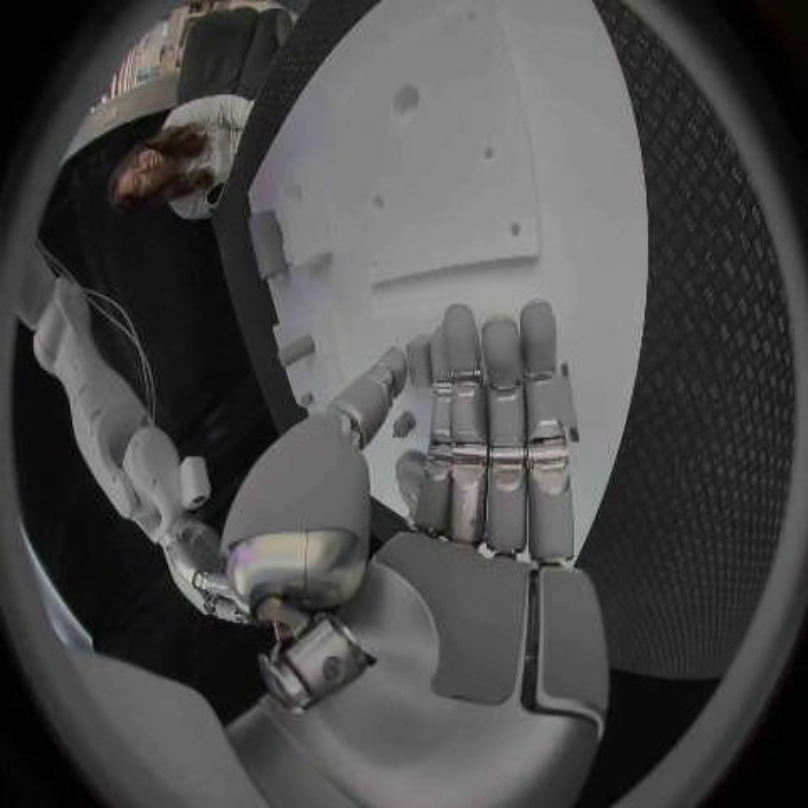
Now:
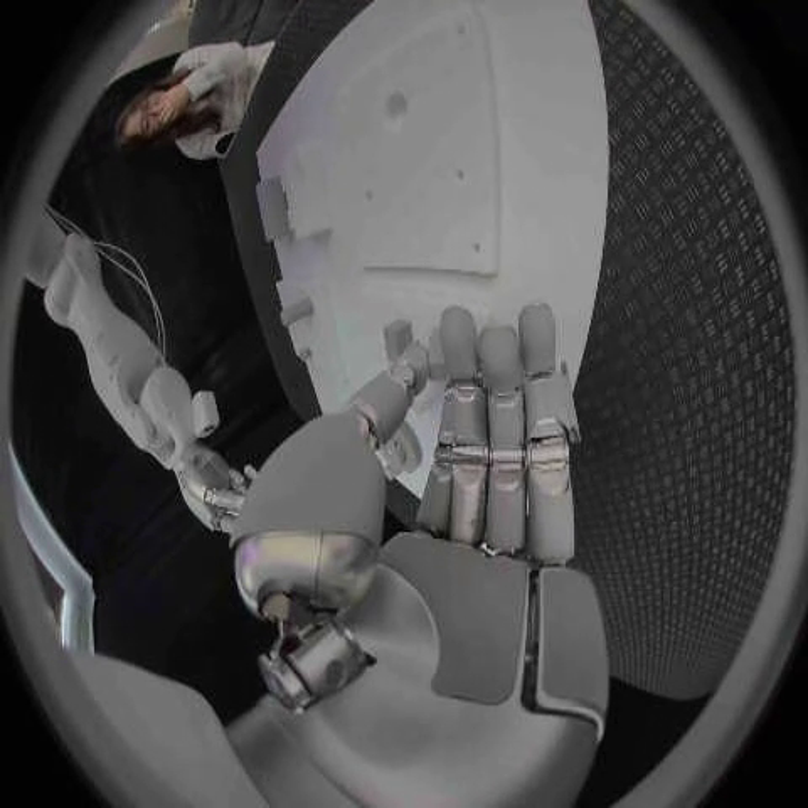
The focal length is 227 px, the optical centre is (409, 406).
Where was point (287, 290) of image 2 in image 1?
[284, 332]
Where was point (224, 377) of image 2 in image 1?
[218, 441]
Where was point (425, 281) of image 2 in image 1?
[449, 286]
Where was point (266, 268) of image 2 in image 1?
[261, 313]
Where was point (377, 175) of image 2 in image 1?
[387, 177]
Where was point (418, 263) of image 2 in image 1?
[442, 263]
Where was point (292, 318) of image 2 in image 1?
[290, 359]
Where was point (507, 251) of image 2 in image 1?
[545, 233]
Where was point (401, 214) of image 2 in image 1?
[418, 212]
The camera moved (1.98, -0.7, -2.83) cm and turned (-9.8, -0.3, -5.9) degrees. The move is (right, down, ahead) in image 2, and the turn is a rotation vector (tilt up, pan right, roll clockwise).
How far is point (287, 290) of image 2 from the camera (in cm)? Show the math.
In image 1: (284, 332)
Lens distortion: too large to triangulate
Depth by eye ≈ 26.3 cm
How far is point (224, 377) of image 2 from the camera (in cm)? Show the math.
In image 1: (218, 441)
Lens distortion: too large to triangulate
Depth by eye ≈ 87.3 cm
